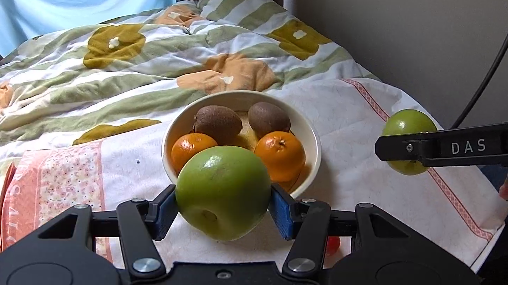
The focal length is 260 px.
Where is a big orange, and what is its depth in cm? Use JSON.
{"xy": [280, 150], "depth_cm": 29.0}
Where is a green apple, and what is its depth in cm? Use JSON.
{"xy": [223, 187], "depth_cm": 12.6}
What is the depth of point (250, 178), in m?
0.13
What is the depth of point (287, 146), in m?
0.29
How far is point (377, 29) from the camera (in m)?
0.86
